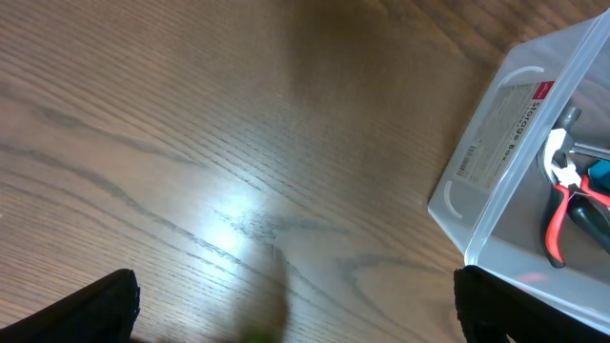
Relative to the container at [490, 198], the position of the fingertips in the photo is lower.
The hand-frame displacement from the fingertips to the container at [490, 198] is 11 centimetres to the right, 3 centimetres down and 9 centimetres forward.
